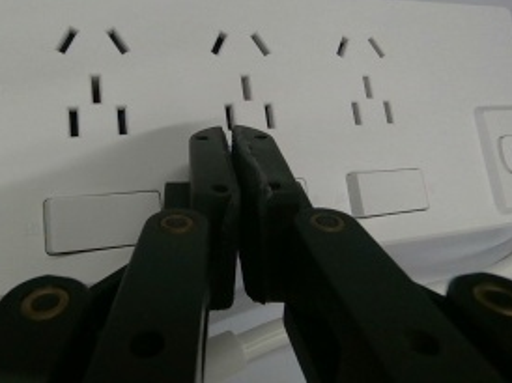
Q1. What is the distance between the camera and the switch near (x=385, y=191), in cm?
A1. ~13 cm

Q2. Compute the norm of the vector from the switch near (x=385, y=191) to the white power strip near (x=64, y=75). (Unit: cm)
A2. ~10 cm

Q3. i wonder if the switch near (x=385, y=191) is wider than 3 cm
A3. nope

